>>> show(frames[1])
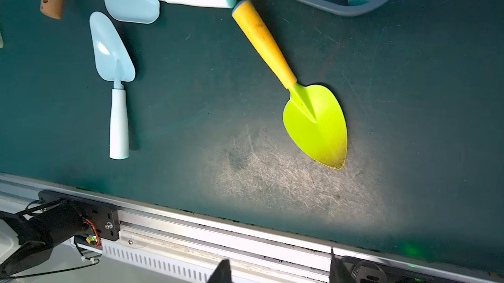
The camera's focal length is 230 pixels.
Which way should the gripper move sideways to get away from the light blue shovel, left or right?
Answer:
right
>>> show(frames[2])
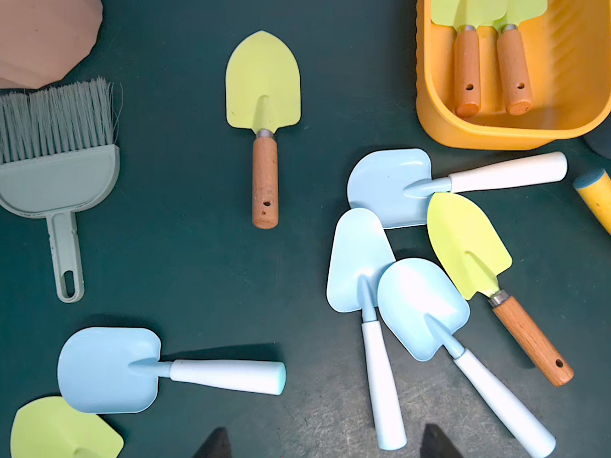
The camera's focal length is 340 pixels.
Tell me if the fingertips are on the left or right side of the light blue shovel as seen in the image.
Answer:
left
